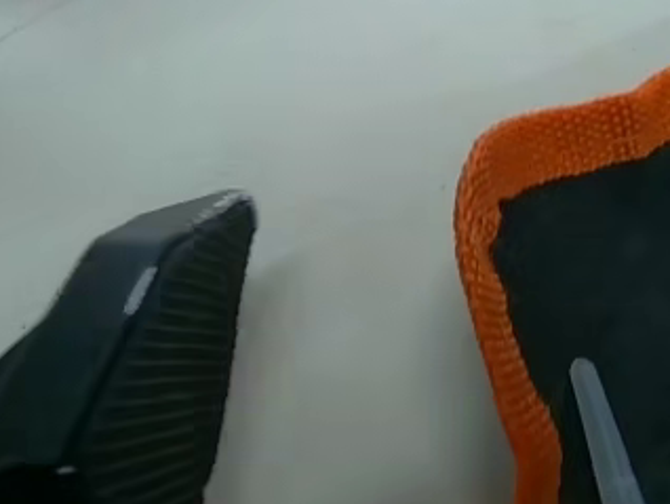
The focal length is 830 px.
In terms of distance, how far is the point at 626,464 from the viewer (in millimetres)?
94

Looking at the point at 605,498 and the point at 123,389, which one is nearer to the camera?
the point at 123,389

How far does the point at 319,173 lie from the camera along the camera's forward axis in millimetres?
126

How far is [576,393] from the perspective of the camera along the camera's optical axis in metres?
0.10

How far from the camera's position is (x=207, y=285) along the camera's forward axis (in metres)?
0.09

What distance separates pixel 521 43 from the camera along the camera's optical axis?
0.14 m

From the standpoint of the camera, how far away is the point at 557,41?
14.4 cm

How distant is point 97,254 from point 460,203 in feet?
0.16

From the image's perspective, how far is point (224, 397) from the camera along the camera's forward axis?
9.6 cm

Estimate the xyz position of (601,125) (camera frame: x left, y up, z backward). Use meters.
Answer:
(-0.037, 0.017, -0.109)

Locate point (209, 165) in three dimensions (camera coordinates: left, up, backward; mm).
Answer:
(19, 14, -131)

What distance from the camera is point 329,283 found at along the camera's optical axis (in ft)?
0.38

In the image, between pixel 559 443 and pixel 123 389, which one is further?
pixel 559 443

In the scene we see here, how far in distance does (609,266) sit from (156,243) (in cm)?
5.8

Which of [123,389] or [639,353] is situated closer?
[123,389]

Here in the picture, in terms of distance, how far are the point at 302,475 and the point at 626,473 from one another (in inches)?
1.49

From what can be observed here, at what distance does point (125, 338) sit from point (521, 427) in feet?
0.16

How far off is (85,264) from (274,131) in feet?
0.21

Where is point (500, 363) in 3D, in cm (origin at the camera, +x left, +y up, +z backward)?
(-2.0, -1.4, -10.1)

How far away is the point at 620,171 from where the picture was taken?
0.11 m

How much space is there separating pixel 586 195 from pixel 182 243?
0.06m
